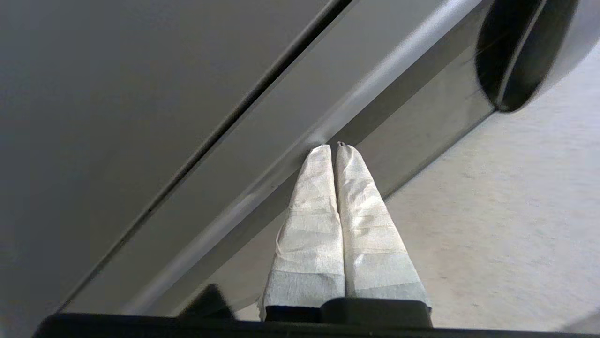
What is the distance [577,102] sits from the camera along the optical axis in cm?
29.9

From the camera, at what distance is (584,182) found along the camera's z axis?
290 mm

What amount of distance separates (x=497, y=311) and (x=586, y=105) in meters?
0.226

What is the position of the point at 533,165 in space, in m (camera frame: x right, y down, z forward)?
(0.245, -0.004, 0.315)

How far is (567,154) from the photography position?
0.980ft

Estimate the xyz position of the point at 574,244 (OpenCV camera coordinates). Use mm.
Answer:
(266, 73, 291)

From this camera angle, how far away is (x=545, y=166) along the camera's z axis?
309 mm

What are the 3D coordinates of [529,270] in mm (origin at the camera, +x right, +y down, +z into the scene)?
(235, 103, 307)

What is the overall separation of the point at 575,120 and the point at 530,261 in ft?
0.488

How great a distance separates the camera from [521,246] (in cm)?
31.5

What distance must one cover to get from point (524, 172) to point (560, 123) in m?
0.059

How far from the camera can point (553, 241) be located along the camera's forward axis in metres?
0.299

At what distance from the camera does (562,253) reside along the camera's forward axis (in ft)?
0.967

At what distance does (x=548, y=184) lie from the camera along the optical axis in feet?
1.005

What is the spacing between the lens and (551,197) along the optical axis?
0.305 metres
